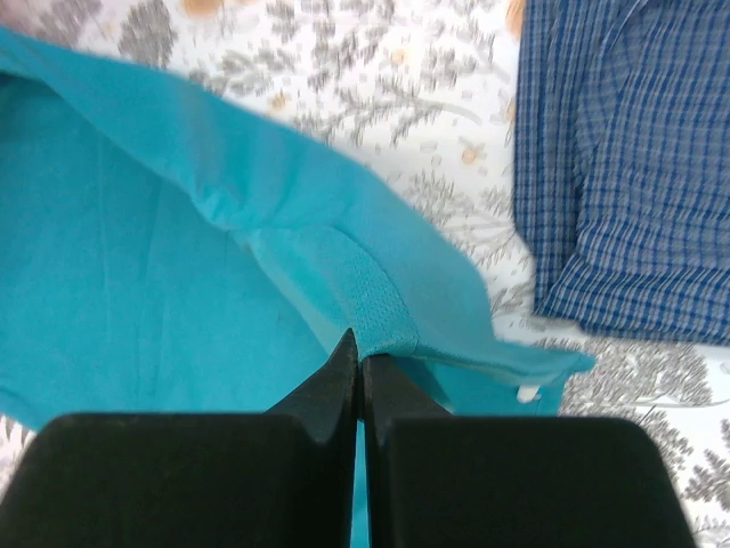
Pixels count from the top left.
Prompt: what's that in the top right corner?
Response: it's a folded dark blue and white checked cloth.

Prompt: depth from camera for the spot at (39, 235)
Report lengths in millimeters. Answer in JSON.
Response: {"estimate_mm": 401}

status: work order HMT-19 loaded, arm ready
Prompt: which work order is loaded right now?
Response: the loaded work order is HMT-19.

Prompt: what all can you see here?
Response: a teal piece of fabric, a folded blue checked cloth, a white floral-patterned sheet underneath, and a black gripper.

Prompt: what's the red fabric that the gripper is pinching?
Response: the fabric in the gripper is actually teal, not red.

